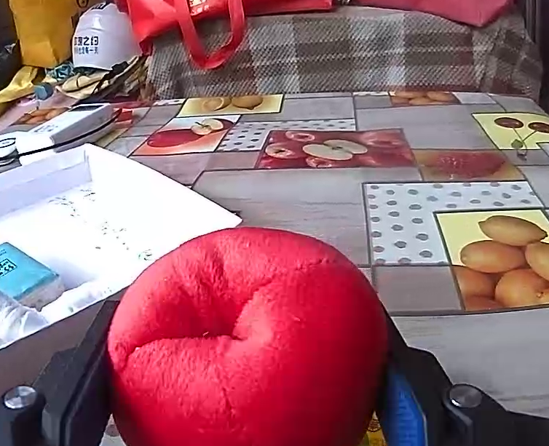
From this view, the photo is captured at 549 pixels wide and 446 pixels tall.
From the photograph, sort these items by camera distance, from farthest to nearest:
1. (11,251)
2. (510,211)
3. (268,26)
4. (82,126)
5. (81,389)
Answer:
1. (268,26)
2. (82,126)
3. (510,211)
4. (11,251)
5. (81,389)

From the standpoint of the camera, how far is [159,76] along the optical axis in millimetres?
819

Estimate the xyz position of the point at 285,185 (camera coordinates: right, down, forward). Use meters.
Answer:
(0.010, -0.034, 0.408)

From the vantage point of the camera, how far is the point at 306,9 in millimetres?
742

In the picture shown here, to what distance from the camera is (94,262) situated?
0.31 meters

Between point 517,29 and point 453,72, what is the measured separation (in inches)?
5.54

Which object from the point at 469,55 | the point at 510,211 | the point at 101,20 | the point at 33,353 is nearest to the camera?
the point at 33,353

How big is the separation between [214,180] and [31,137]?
254 millimetres

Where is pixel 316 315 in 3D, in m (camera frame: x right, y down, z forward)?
(0.008, 0.018, 0.088)

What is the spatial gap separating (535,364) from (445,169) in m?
0.24

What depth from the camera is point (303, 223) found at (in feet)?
1.13

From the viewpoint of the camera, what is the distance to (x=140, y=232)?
33.9 cm

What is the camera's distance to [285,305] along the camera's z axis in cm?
8.9

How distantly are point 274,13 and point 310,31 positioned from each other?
0.07 m

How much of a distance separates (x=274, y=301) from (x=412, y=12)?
727 mm

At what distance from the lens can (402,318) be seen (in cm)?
24.8

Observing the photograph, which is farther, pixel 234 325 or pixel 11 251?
pixel 11 251

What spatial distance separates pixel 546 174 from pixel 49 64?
1.02 m

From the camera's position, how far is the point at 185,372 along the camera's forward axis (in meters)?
0.08

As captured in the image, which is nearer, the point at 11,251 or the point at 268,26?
the point at 11,251

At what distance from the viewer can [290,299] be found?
0.297 feet

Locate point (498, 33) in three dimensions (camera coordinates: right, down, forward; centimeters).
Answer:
(37.5, -30.2, 62.6)

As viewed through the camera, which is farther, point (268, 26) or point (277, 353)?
point (268, 26)
